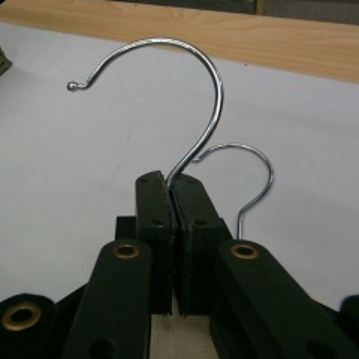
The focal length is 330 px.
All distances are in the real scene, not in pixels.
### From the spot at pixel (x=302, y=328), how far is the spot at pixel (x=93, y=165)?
19.0 cm.

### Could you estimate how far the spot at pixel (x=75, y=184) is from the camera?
21.6 cm.

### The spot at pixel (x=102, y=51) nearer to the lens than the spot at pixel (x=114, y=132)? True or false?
False.

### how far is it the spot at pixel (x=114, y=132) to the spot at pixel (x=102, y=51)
11.0 cm.

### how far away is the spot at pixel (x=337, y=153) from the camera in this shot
20.3 cm.

